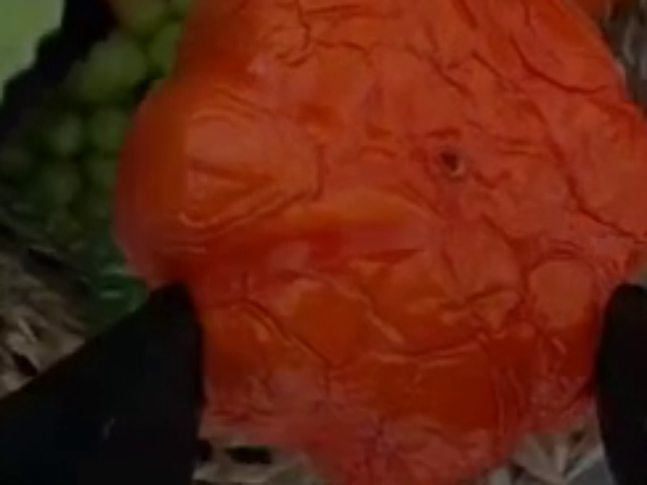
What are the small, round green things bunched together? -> They look like a bunch of green grapes, possibly artificial ones.
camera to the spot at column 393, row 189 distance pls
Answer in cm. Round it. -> 10 centimeters.
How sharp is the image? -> Rather soft and blurry.
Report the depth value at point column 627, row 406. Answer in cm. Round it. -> 9 centimeters.
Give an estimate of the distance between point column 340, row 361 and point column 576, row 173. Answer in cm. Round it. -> 4 centimeters.
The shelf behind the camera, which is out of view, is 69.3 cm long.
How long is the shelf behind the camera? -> The shelf behind the camera is 69.3 cm long.
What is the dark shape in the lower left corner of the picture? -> It appears to be one of the gripper's black fingers.
